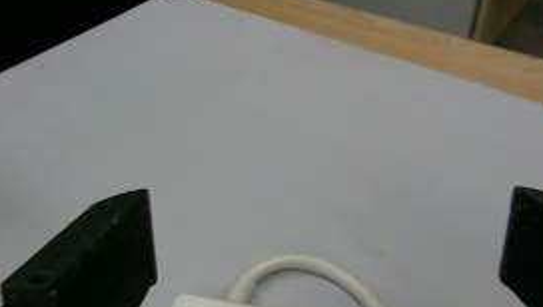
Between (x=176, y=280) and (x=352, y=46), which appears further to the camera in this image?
(x=352, y=46)

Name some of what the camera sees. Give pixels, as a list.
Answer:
- short white cord [338, 276]

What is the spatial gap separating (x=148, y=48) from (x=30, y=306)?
39.0 cm

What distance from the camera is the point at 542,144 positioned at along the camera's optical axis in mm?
270

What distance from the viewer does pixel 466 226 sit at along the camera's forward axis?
22.9cm

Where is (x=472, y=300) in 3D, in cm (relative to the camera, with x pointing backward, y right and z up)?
(-19.7, 9.5, -7.0)

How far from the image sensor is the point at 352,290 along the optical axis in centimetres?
20.4

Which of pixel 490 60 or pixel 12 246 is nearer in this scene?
pixel 12 246

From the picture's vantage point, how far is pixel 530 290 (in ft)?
0.29

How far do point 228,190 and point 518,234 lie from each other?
19.6cm

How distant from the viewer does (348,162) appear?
0.28 metres

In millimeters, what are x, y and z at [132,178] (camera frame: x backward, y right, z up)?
(-288, -90, -17)

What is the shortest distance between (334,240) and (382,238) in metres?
0.03

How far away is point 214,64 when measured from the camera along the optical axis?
387 millimetres

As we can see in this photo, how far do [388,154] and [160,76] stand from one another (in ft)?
0.69

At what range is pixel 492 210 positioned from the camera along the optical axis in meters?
0.23

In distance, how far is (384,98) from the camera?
324 mm

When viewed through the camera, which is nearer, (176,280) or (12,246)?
(176,280)
